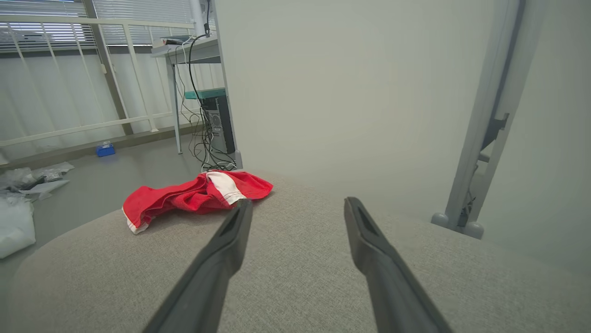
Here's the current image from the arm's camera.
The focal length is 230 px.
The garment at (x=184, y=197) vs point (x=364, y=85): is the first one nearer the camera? yes
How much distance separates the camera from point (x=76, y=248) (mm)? 334mm from the camera.
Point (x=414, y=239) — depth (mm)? About 310mm from the camera.
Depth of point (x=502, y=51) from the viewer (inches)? 16.1in.
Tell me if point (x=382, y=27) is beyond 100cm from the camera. no
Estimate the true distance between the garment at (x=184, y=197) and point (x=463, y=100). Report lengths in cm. About 57.4cm, straight-line.
